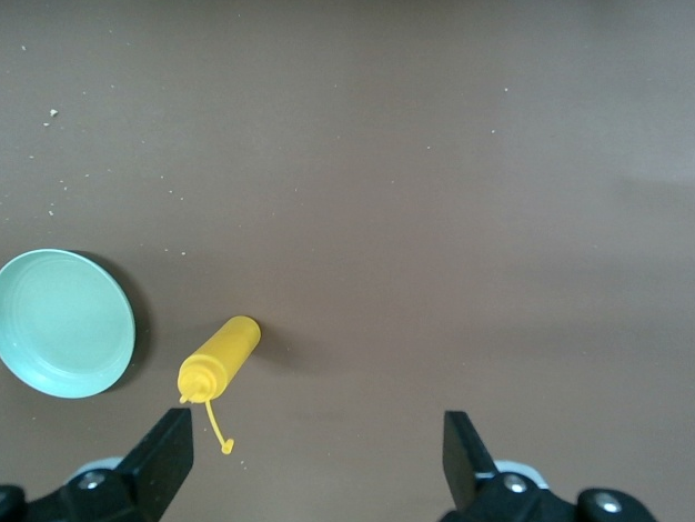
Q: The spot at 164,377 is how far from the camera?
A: Close to 57 cm.
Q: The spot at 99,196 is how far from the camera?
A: Looks like 53 cm.
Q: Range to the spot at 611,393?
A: That's 51 cm.
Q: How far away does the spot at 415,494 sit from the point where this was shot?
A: The depth is 56 cm.
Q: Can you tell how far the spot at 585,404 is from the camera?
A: Looks like 52 cm.
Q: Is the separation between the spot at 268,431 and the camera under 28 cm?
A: no
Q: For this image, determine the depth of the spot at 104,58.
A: About 50 cm.
